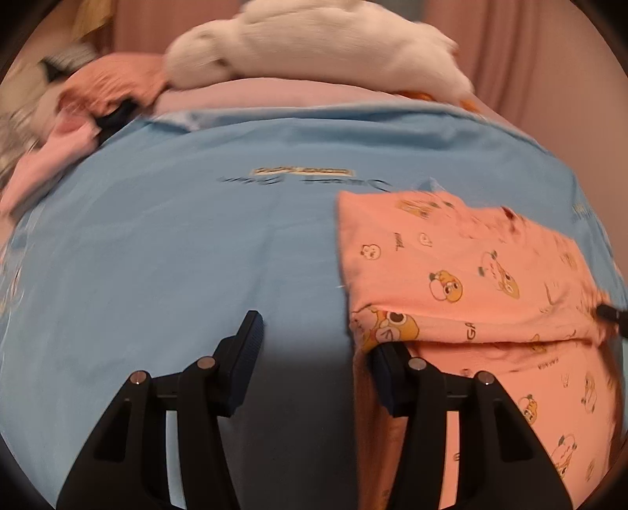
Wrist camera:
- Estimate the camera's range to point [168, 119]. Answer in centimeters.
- About 28.0 centimeters
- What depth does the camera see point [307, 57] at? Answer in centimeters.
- About 27.0 centimeters
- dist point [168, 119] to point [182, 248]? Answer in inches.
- About 10.9 inches
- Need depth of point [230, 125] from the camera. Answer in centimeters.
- About 26.9 centimeters
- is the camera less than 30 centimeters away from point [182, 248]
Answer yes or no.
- Yes
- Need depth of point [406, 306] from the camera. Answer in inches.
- About 4.7 inches
